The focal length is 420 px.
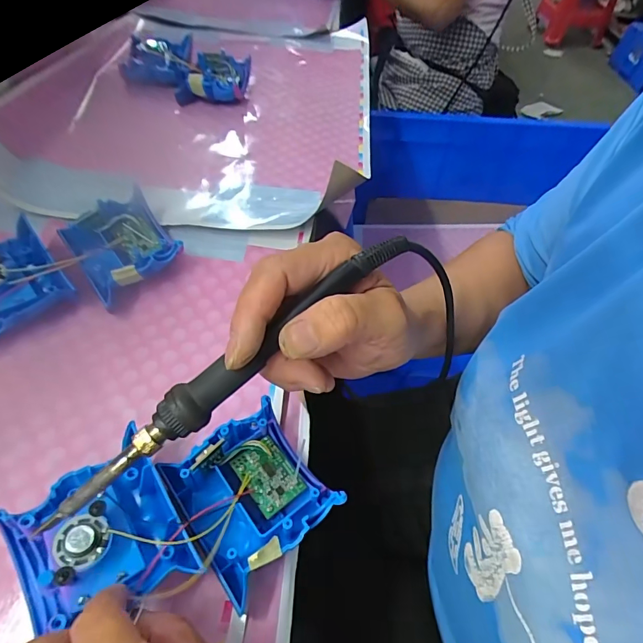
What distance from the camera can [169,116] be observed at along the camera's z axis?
1.711ft

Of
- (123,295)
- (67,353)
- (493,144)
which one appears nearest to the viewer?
(67,353)

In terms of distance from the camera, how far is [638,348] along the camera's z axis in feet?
0.600

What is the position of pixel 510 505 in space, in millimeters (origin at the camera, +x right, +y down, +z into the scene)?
(104, 101, 229)

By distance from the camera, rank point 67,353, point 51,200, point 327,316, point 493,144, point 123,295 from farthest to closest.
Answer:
point 493,144
point 51,200
point 123,295
point 67,353
point 327,316

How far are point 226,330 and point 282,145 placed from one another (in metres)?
0.264

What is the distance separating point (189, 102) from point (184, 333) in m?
0.339

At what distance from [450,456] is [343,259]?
8.16 inches

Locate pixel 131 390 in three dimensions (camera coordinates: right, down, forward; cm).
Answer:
(-14.1, 5.1, 30.9)

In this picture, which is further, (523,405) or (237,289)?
(237,289)

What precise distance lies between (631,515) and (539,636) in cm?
7.2

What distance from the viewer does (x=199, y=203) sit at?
1.351 ft

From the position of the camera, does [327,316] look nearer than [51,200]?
Yes

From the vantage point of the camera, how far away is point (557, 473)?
213 mm

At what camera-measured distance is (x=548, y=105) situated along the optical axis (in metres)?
2.160

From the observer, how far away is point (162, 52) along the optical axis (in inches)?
20.93

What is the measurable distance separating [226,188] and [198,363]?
0.192 meters

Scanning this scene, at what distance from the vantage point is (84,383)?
12.10 inches

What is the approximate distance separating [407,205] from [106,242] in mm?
716

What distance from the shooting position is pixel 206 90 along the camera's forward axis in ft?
1.693

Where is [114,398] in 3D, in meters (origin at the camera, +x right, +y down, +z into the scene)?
(-0.151, 0.056, 0.303)

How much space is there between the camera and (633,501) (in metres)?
0.175

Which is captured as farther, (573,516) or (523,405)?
(523,405)
